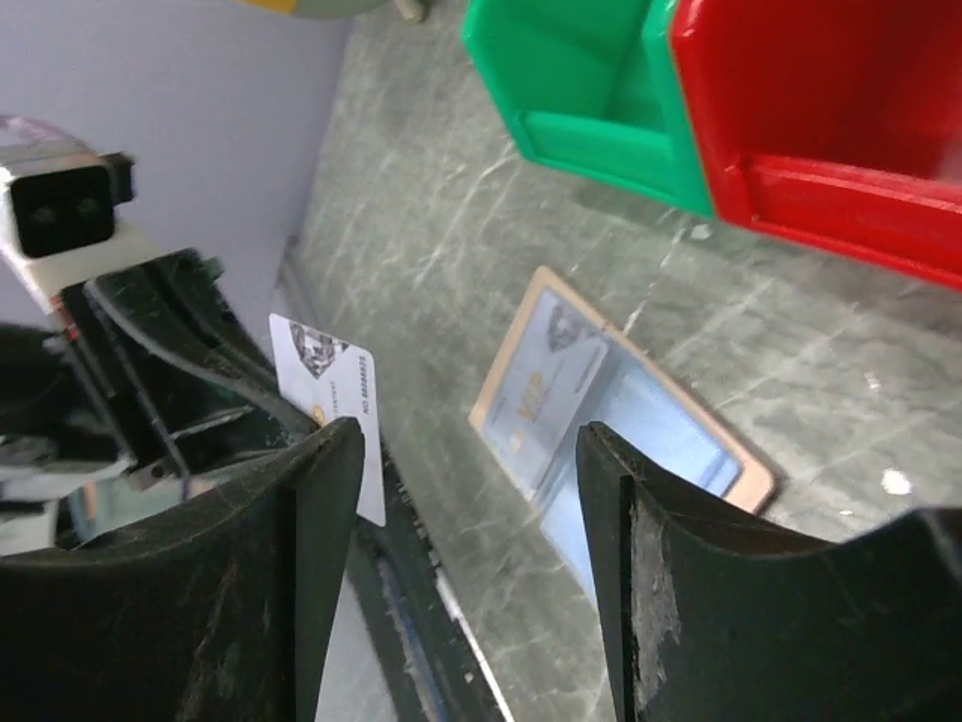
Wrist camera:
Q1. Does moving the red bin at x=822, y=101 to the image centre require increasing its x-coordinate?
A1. No

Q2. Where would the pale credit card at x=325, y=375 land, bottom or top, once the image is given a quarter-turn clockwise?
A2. Top

